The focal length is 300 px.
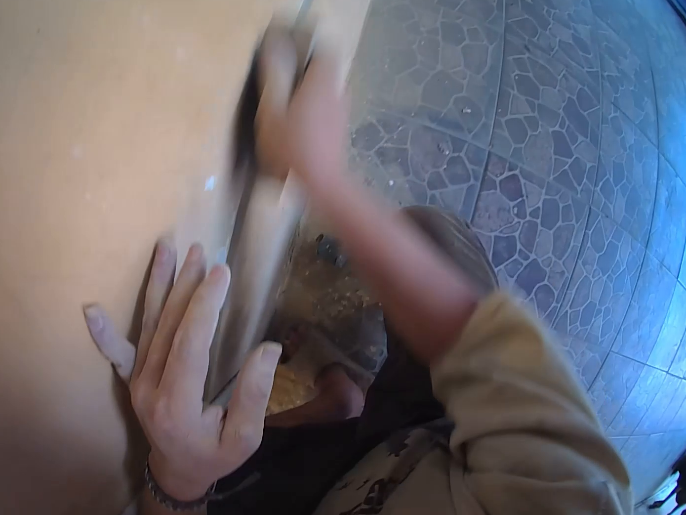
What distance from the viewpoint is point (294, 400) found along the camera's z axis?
0.64m

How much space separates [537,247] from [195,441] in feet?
2.13

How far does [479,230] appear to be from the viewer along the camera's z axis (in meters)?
0.54

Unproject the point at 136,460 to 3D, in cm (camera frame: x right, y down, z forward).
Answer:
(-16.3, 17.0, 16.4)

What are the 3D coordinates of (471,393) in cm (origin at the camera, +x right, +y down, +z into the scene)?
(9.7, 9.7, 19.2)

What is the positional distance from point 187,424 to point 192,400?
0.01 m

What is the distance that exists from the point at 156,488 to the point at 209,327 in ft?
0.47

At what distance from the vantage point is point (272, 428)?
1.132 feet

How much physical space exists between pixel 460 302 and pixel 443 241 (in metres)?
0.17

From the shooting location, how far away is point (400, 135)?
52.9 centimetres

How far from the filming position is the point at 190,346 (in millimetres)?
125

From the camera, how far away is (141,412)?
0.12m

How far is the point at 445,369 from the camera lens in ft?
0.76

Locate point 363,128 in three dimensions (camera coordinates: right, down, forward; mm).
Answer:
(45, -239, 529)

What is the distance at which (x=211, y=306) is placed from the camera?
13.5 centimetres

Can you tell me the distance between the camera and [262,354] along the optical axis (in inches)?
6.10

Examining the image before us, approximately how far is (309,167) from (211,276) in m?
0.10
